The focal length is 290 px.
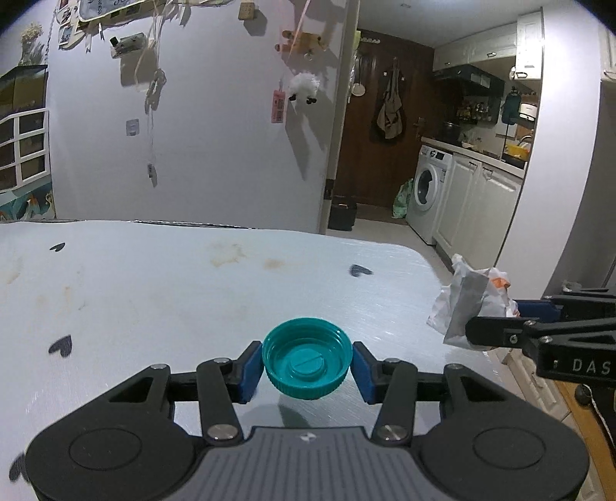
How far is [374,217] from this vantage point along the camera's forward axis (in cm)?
278.6

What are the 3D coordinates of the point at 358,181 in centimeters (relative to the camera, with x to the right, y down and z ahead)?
(50.9, -104.1, 286.0)

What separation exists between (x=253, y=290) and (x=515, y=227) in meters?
1.536

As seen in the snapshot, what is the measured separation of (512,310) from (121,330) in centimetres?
29.7

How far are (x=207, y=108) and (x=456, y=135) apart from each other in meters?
2.397

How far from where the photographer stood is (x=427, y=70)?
7.258ft

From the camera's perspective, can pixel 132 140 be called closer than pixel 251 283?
No

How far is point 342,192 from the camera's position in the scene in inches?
114.76

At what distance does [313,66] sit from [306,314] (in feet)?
2.518

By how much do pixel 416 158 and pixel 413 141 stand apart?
0.190 metres

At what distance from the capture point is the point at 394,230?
258.0 cm

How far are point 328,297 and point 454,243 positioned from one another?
1989 mm

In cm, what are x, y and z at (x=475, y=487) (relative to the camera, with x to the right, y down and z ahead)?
(3.2, 4.0, 3.8)

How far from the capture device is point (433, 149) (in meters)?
2.193

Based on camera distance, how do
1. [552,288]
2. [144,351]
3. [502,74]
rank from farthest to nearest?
[502,74] → [552,288] → [144,351]

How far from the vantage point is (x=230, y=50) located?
0.624 m

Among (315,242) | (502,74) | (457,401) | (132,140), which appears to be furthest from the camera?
(502,74)

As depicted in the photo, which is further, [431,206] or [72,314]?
[431,206]

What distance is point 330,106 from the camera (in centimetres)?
73.5

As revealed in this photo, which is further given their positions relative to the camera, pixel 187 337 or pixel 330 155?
pixel 330 155

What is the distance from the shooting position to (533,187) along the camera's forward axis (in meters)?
1.064

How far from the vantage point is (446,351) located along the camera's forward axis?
0.225m

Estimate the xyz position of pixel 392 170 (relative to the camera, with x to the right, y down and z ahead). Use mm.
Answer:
(870, -1167, 2791)
